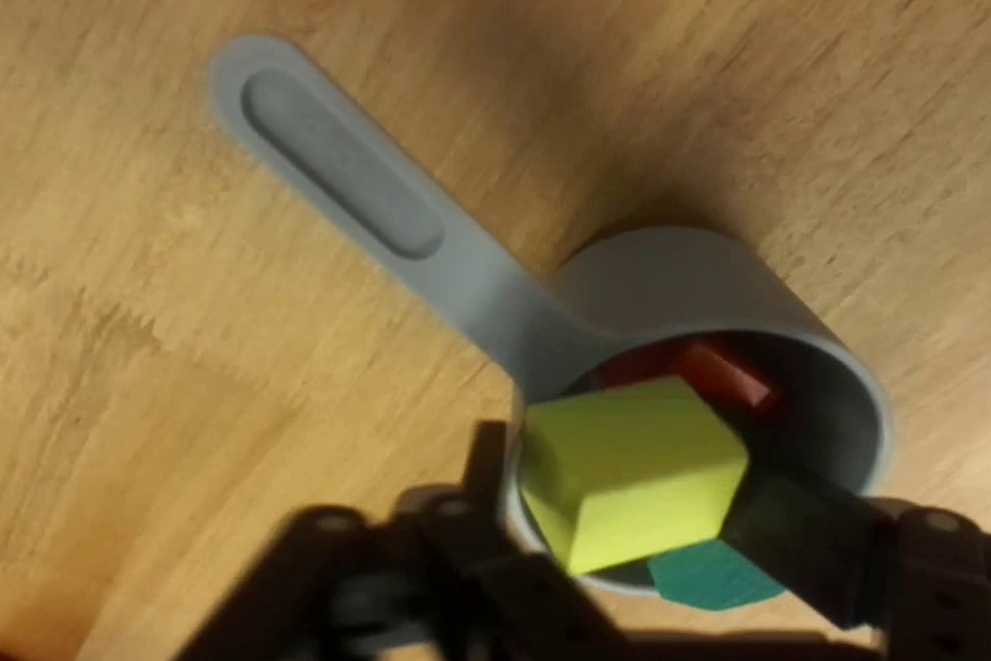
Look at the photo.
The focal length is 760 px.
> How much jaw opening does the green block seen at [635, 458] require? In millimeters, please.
45 millimeters
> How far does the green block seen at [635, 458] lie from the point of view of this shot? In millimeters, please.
147 millimeters
